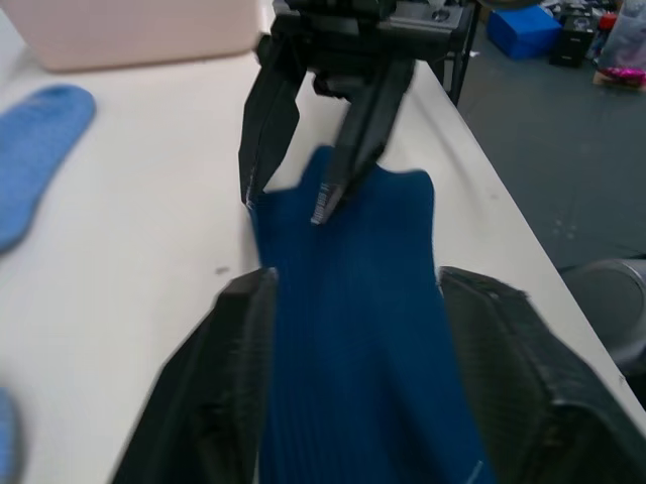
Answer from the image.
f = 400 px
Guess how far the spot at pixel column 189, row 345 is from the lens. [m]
roughly 0.067 m
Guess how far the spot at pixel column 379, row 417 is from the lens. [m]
roughly 0.143 m
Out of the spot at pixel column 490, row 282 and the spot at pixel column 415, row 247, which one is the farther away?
the spot at pixel column 415, row 247
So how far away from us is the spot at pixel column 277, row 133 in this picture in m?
roughly 0.169 m
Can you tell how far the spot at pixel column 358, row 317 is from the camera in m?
roughly 0.172 m
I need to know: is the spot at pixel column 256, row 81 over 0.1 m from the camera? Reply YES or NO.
YES
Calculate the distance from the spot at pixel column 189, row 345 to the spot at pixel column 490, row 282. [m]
roughly 0.059 m
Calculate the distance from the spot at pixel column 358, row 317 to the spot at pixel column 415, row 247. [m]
roughly 0.049 m
